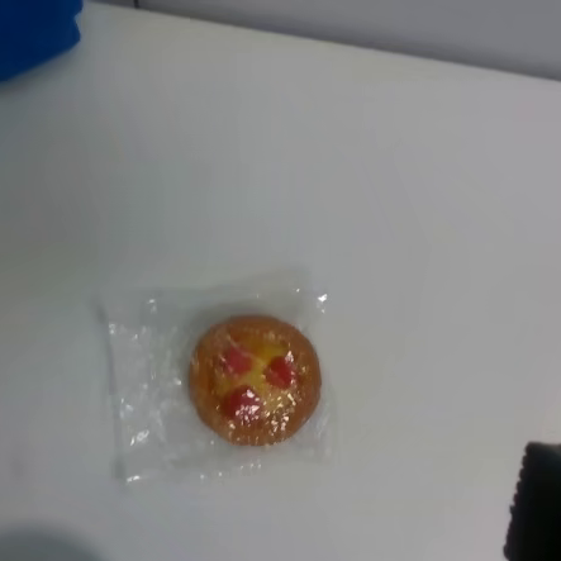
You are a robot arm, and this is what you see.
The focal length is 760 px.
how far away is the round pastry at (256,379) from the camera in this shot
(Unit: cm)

41.1 cm

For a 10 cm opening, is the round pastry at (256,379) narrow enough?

yes

